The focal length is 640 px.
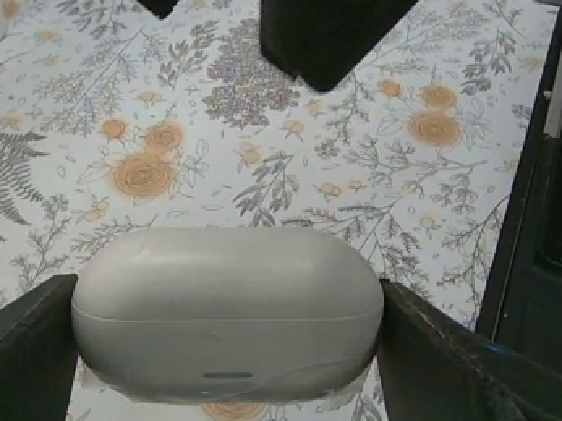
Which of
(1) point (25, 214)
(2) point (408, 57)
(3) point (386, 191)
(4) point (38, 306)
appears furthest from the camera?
(2) point (408, 57)

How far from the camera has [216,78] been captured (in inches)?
20.31

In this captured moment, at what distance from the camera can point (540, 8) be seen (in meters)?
0.617

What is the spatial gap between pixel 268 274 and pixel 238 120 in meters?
0.365

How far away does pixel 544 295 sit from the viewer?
1.276 feet

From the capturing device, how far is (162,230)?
13.4 centimetres

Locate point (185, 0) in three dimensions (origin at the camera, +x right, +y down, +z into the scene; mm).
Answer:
(-90, -198, 596)

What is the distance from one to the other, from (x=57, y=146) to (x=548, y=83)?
1.292ft

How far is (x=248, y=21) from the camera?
57.7 centimetres

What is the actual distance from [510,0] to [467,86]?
0.158m

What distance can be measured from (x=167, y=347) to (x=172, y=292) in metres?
0.012

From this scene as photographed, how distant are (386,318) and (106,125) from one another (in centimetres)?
37.2

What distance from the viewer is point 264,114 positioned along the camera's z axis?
0.489 meters

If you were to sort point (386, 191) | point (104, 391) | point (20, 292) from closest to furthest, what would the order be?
point (104, 391), point (20, 292), point (386, 191)

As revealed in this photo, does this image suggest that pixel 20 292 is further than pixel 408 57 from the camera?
No

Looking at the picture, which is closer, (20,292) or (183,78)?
(20,292)

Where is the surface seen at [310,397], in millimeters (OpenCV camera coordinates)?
(6, 40, 136)

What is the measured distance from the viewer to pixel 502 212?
17.05 inches

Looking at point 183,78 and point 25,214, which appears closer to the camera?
point 25,214

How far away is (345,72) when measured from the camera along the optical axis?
8.9 cm

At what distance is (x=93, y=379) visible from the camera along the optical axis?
1.085 ft

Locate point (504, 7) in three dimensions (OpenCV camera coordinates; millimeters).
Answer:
(211, -192, 616)

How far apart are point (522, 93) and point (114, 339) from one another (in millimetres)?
476
